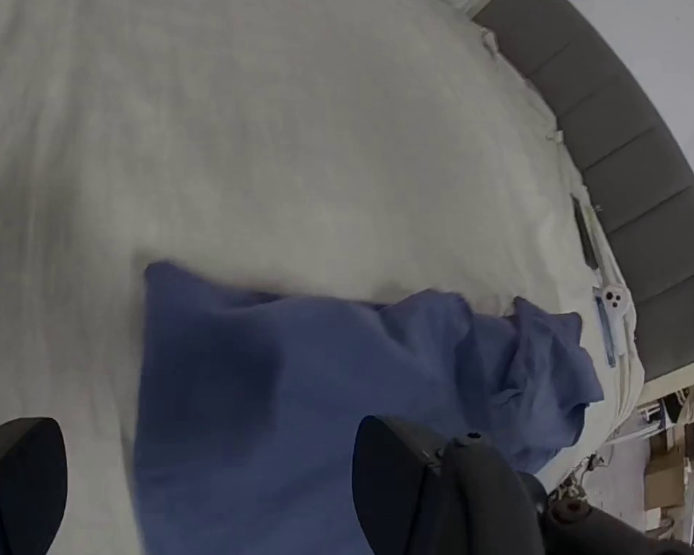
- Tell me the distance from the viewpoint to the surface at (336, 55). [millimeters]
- Maybe 357 mm.
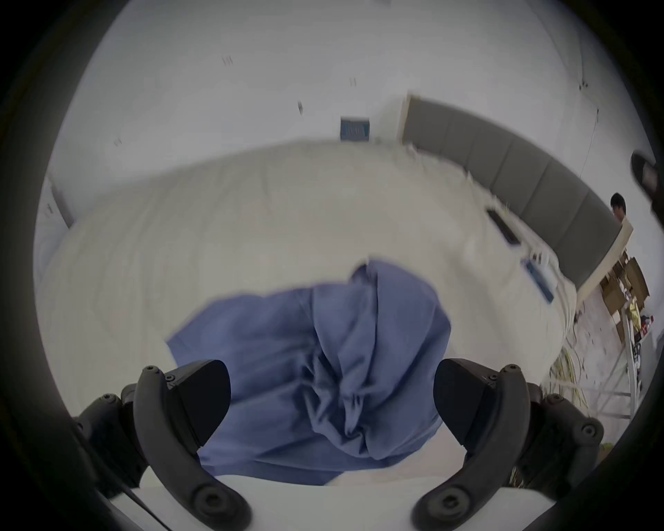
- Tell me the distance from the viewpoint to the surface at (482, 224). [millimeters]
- Maybe 453 mm.
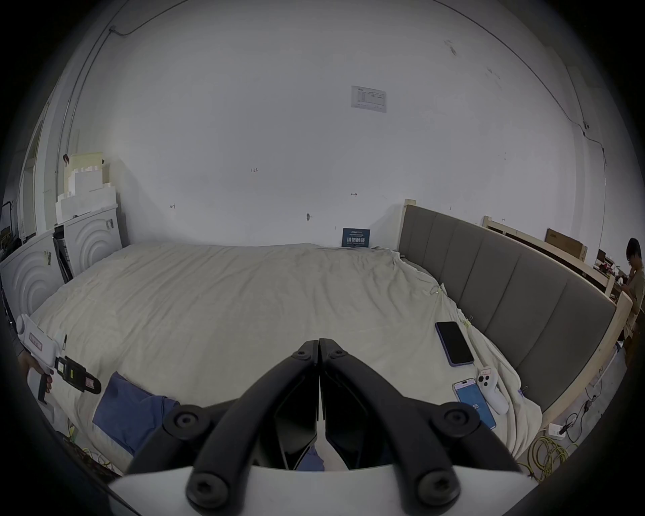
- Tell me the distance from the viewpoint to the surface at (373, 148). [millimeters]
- Maybe 1013 mm.
